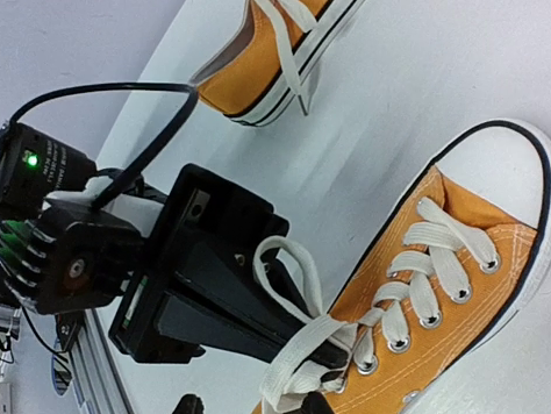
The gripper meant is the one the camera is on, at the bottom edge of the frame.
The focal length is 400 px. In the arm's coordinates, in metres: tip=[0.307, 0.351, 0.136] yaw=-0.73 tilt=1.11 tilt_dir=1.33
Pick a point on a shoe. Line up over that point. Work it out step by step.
Shoe: at (301, 0)
Spot straight below the gripper: (401, 390)
Offset right in the picture ≈ -0.032 m
Offset up in the picture ≈ 0.286 m
Picture right, in the arm's axes = (cos(yaw), sin(yaw)) = (cos(-0.73), sin(-0.73)) = (0.745, -0.667)
Picture up, in the arm's axes = (-sin(yaw), cos(yaw)) = (0.667, 0.745)
Move = offset right × picture right + offset up × picture up = -0.032 × (0.745, -0.667) + 0.286 × (0.667, 0.745) = (0.167, 0.234) m
Target = tip + move = (0.307, 0.351) + (0.167, 0.234) = (0.474, 0.585) m
Length of the move = √(0.167² + 0.234²) = 0.287 m
Lined up to begin with (within 0.02 m)? 0.287 ≥ 0.02, so no
